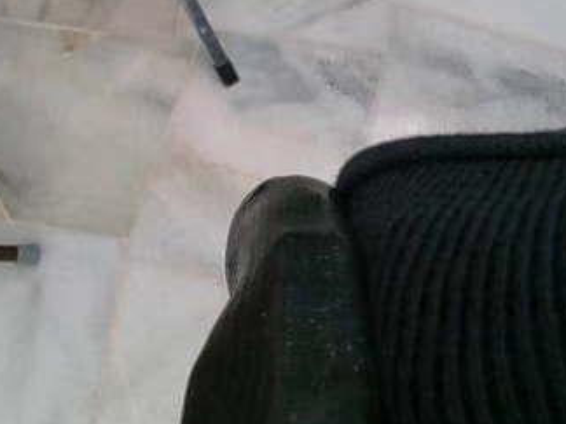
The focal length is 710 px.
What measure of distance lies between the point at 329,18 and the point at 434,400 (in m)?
0.97

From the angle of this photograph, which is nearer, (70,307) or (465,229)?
(465,229)

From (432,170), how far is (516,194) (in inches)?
0.50

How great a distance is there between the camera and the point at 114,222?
0.90 metres

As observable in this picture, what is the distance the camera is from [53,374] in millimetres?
854

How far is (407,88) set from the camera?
0.93 m

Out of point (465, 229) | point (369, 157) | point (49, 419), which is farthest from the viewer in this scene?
point (49, 419)

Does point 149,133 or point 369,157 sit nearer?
point 369,157

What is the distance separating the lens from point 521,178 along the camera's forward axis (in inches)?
2.98

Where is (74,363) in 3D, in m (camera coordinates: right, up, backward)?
(-0.244, -0.177, -0.854)

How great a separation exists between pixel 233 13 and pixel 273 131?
0.21 meters

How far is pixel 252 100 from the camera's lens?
3.115ft

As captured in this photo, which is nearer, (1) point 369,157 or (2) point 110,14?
(1) point 369,157

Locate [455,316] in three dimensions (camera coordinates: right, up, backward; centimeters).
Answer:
(1.6, -1.0, -6.5)

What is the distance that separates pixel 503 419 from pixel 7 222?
3.066 feet

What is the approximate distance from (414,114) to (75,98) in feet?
1.52

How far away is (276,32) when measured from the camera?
98.6 centimetres

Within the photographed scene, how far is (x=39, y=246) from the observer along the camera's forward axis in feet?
2.96

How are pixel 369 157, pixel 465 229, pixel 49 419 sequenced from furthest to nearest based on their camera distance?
pixel 49 419, pixel 369 157, pixel 465 229

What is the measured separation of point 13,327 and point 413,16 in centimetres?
66.1

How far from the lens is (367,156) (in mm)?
91

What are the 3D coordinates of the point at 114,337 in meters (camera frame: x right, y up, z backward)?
(-0.199, -0.148, -0.859)

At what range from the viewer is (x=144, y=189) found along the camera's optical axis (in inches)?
36.11
